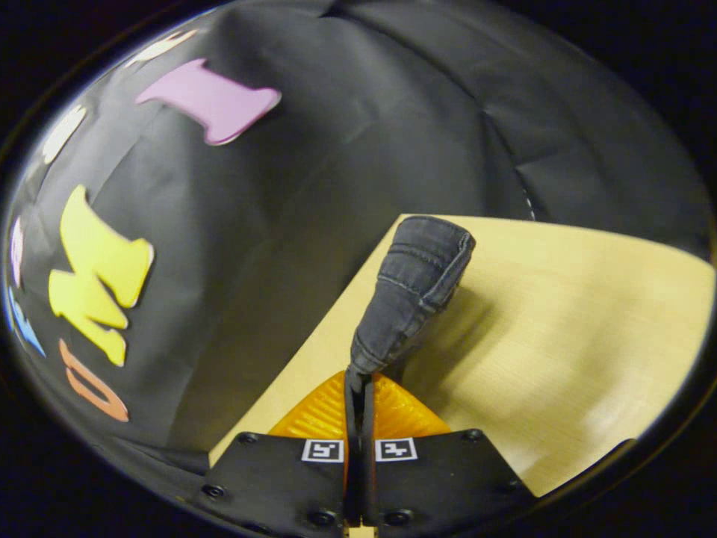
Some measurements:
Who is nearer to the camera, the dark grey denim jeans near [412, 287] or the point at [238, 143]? The dark grey denim jeans near [412, 287] is closer.
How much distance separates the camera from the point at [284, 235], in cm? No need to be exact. Estimated at 41 centimetres.
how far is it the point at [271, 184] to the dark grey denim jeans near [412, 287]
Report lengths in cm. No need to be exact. About 37 centimetres apart.
